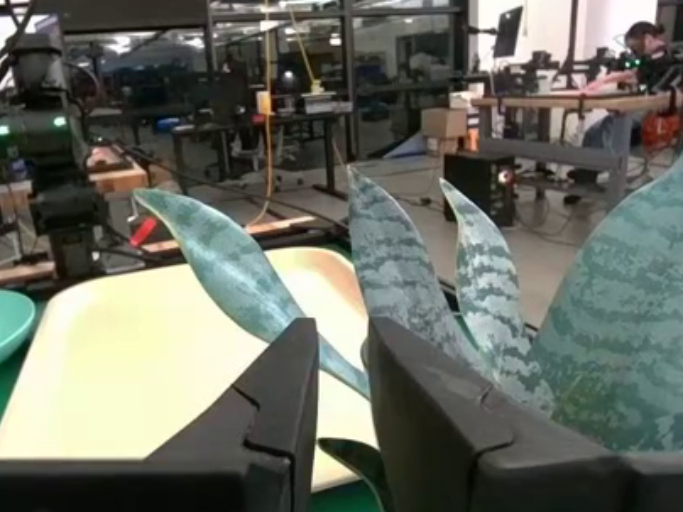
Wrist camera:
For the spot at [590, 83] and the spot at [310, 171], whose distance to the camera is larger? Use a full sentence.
From the camera's viewpoint, the farther of the spot at [590, 83] and the spot at [310, 171] is the spot at [310, 171].

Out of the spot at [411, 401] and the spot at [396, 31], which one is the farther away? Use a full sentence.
Looking at the spot at [411, 401] and the spot at [396, 31], the one further back is the spot at [396, 31].

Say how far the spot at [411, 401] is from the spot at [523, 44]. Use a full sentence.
The spot at [523, 44] lies at a distance from the spot at [411, 401] of about 4.62 meters.

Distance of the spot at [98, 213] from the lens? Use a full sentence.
The depth of the spot at [98, 213] is 0.67 meters.

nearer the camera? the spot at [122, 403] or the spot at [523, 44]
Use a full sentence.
Depth-wise, of the spot at [122, 403] and the spot at [523, 44], the nearer is the spot at [122, 403].

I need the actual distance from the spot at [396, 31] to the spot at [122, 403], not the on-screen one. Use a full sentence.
The segment joining the spot at [396, 31] and the spot at [122, 403] has a length of 5.34 meters.

